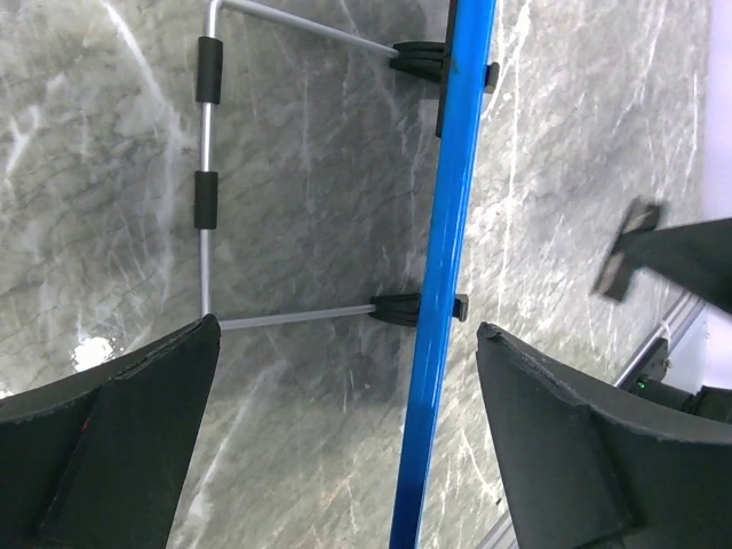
Compute the depth of the spot at pixel (727, 133) in camera coordinates.
A. 134 cm
B. 61 cm
C. 28 cm
D. 13 cm
Answer: B
In this picture, how far from the camera is the spot at pixel (350, 164)?
A. 26 cm
B. 12 cm
Answer: A
Looking at this photo, what's the depth of the spot at pixel (79, 450)?
A. 12 cm
B. 8 cm
Answer: B
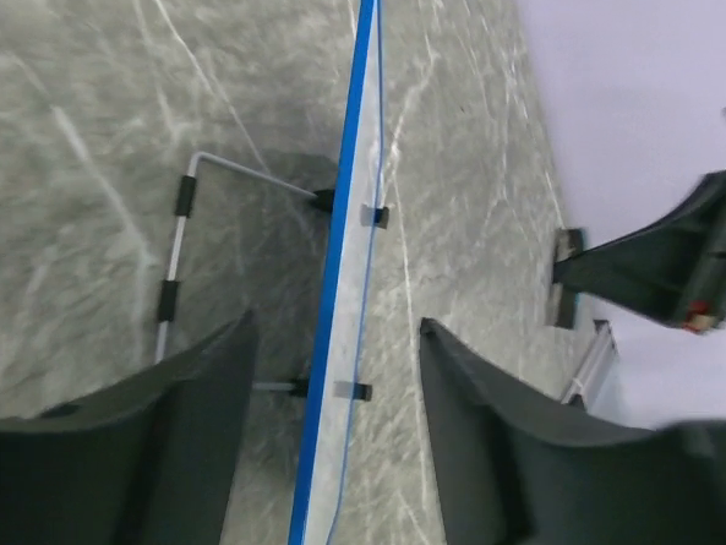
Compute the depth of the spot at pixel (454, 135) in camera coordinates.
A. 113 cm
B. 232 cm
C. 55 cm
D. 26 cm
Answer: C
In this picture, how far from the camera is the spot at pixel (245, 467)?
A. 34 cm
B. 17 cm
Answer: A
Looking at this photo, what's the depth of the spot at pixel (651, 41)?
A. 20 cm
B. 30 cm
C. 44 cm
D. 64 cm
Answer: D
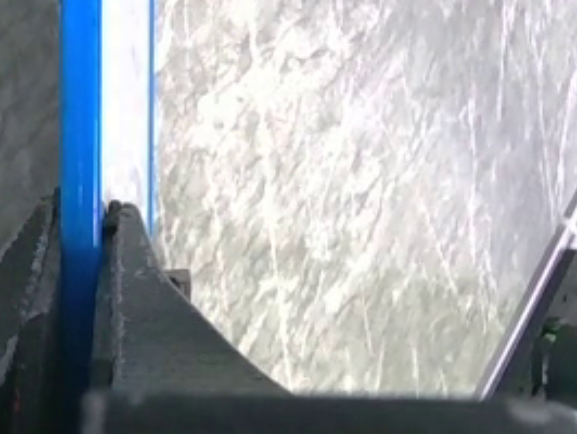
Compute the depth of the spot at pixel (345, 383) in camera coordinates.
A. 50 cm
B. 84 cm
Answer: A
In this picture, how far from the camera is the spot at pixel (27, 389)?
A. 7 cm
B. 3 cm
Answer: A
Looking at this photo, what's the depth of the spot at pixel (497, 131)?
A. 34 cm
B. 64 cm
Answer: B
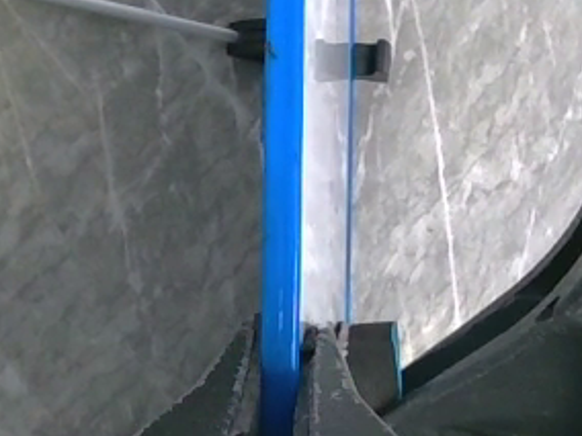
Compute the depth of the spot at pixel (230, 68) in camera coordinates.
A. 21 cm
B. 32 cm
C. 14 cm
Answer: B
In this picture, how far from the camera is the spot at pixel (443, 291)?
A. 57 cm
B. 41 cm
C. 81 cm
Answer: B
Looking at this photo, what's the depth of the spot at pixel (164, 396)?
A. 15 cm
B. 29 cm
Answer: B
